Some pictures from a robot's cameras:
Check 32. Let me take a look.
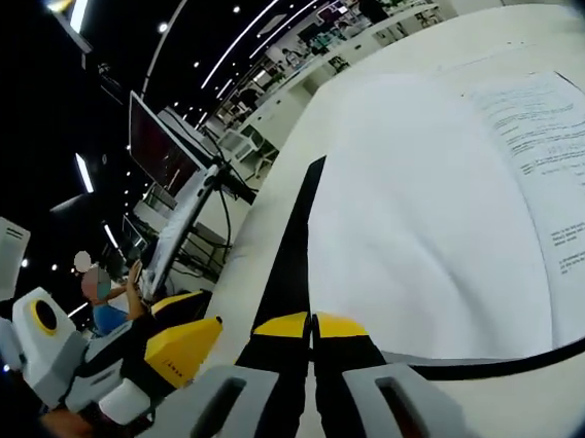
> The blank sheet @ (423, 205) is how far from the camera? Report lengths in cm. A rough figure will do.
17 centimeters
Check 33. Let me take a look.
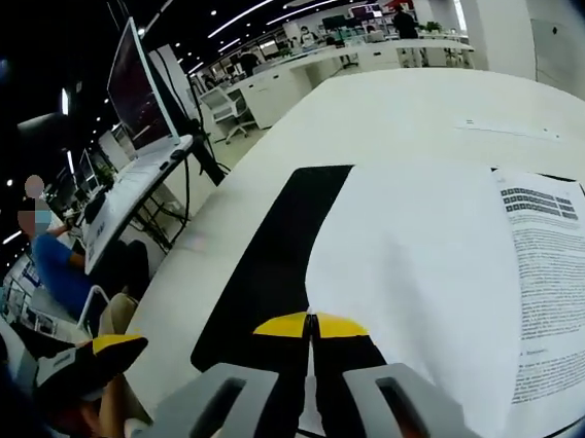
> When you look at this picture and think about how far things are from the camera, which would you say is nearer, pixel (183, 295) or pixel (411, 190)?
pixel (411, 190)
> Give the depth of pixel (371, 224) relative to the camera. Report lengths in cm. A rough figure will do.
22 centimeters
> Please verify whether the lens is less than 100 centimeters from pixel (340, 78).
yep
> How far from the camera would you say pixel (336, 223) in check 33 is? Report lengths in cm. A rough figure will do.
24 centimeters
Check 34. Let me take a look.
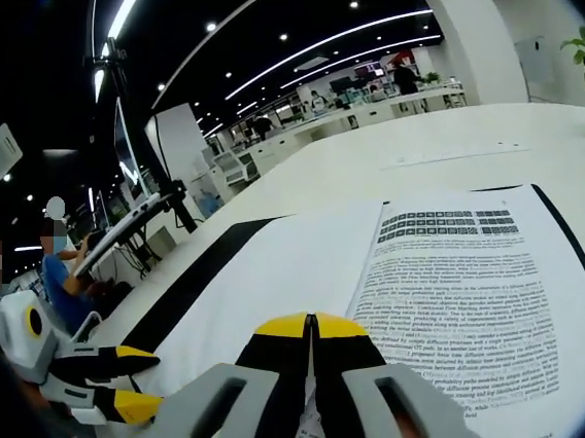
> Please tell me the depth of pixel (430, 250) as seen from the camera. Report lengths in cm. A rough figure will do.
14 centimeters
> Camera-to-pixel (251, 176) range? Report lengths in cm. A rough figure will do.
314 centimeters
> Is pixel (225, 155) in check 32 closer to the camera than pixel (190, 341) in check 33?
nope
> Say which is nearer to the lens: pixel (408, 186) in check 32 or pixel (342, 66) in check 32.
pixel (408, 186) in check 32
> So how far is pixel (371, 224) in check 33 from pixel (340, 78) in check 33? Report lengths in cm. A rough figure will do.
83 centimeters
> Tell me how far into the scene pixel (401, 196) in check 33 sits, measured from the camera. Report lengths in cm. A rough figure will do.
22 centimeters
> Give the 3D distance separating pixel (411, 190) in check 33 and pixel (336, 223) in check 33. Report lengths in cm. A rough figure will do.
10 centimeters
